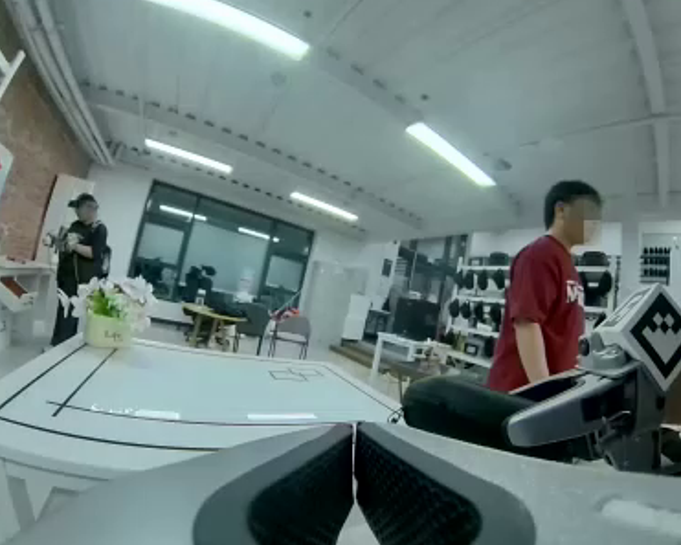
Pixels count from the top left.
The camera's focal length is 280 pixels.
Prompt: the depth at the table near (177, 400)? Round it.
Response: approximately 43 cm

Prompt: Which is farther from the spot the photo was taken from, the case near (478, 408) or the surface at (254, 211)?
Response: the surface at (254, 211)

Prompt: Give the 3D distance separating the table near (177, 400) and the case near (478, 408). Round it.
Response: approximately 48 cm

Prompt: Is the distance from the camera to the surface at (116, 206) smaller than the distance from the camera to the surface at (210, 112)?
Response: no

